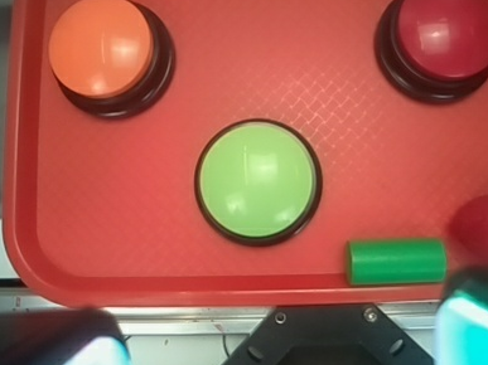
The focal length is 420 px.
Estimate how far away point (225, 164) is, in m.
0.26
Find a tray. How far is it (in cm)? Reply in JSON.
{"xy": [159, 273], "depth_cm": 29.0}
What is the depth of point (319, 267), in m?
0.29
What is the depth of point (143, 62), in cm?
26.8
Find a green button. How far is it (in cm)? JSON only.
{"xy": [257, 183], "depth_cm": 26.0}
